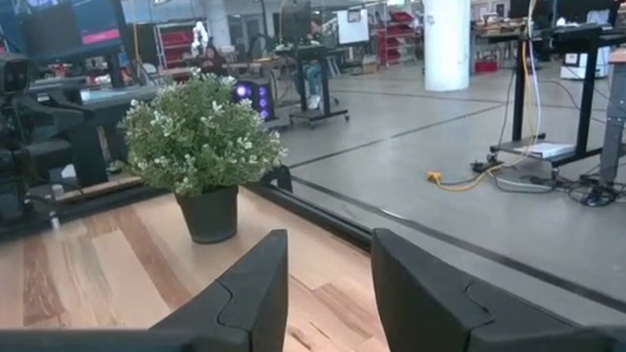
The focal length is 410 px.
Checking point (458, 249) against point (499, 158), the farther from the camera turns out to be point (499, 158).
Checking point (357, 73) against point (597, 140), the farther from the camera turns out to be point (357, 73).
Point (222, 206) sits 2 ft from the camera.
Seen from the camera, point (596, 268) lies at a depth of 6 ft.
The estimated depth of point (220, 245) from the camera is 2 ft.
